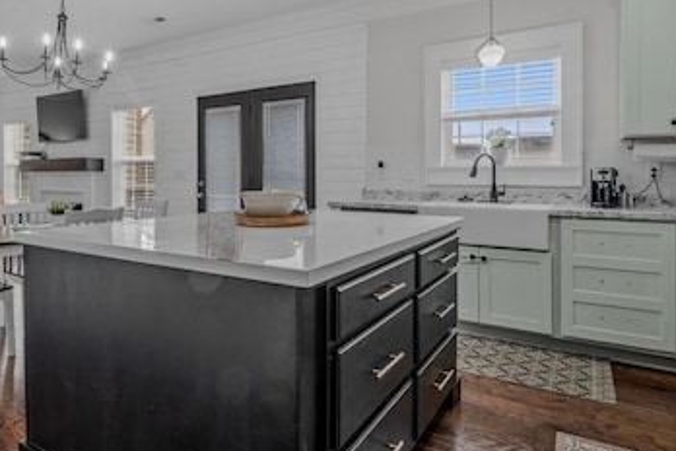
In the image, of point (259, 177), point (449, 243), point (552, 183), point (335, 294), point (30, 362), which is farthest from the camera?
point (259, 177)

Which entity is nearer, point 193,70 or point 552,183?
point 552,183

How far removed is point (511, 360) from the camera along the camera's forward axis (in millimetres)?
3225

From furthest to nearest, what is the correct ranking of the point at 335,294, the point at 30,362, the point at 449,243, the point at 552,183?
1. the point at 552,183
2. the point at 449,243
3. the point at 30,362
4. the point at 335,294

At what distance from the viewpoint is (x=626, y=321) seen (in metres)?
3.06

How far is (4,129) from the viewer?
8.10 metres

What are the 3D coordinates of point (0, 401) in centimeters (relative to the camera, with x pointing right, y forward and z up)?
(-174, 257, -88)

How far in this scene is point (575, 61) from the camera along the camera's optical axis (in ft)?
11.6

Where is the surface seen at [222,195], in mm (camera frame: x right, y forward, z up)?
(-1333, 5541, 378)

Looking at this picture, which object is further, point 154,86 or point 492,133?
point 154,86

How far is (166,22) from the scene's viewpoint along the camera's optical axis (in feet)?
16.2

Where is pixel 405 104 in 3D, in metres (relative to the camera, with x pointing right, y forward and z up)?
(0.57, 4.24, 1.09)

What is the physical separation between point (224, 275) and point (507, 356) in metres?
2.46

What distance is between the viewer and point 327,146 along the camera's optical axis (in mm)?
4689

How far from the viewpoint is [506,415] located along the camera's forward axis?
2.56 metres

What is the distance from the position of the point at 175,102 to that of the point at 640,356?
5123mm

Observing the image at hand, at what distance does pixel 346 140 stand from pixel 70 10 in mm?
3005

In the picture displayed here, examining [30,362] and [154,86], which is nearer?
[30,362]

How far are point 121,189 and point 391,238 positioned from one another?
19.2 ft

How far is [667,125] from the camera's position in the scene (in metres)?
3.06

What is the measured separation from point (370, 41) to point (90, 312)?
352 centimetres

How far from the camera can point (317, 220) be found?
2275 millimetres

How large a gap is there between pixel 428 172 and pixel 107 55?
8.88ft
